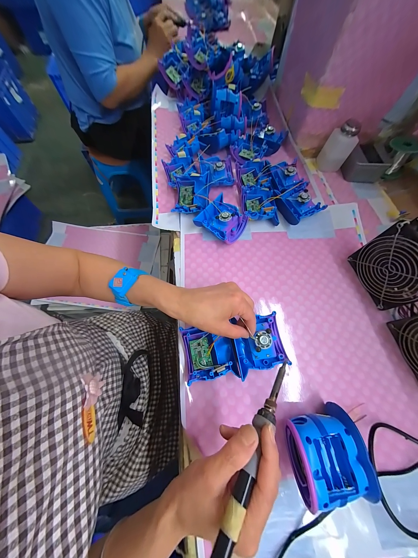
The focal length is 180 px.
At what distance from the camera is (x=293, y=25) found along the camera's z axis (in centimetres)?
44.6

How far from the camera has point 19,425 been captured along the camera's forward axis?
0.471 feet

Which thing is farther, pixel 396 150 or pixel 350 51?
pixel 396 150

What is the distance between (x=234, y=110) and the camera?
506 millimetres

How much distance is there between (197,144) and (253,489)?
1.941ft

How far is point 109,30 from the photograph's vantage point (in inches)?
21.41

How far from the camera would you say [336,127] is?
0.459 meters

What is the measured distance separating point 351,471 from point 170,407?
34.3 cm

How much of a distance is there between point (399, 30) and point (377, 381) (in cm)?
62.2

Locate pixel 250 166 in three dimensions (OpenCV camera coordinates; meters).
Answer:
(0.102, -0.276, 0.444)

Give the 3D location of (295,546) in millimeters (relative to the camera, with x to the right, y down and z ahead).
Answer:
(104, 323, 217)

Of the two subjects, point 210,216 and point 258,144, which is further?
point 258,144

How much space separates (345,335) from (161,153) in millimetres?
605

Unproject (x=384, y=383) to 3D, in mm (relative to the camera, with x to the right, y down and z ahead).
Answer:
(288, 170, 294)

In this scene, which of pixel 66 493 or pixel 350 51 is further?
pixel 350 51

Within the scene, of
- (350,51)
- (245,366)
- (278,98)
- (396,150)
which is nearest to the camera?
(245,366)

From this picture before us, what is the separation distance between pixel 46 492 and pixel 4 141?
2200 mm

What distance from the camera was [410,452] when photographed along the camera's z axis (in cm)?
25.6

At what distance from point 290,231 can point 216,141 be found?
29.2cm

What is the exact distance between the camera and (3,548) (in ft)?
0.401

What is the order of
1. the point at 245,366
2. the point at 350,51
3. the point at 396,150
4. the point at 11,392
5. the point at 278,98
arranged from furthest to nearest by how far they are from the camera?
the point at 278,98 > the point at 396,150 > the point at 350,51 > the point at 245,366 > the point at 11,392

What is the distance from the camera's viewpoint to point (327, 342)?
1.035ft

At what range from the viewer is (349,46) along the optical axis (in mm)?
332
